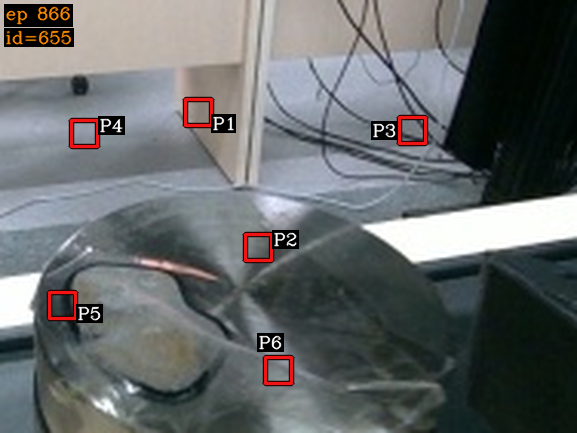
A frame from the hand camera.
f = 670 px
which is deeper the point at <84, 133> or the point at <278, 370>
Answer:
Of the point at <84, 133> and the point at <278, 370>, the camera is farther from the point at <84, 133>.
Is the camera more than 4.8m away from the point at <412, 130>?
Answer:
No
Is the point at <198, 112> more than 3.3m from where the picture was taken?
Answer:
No
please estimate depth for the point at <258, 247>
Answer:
From the lens, the point at <258, 247> is about 0.10m away.
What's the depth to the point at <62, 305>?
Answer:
Measured from the camera, the point at <62, 305> is 0.08m away.
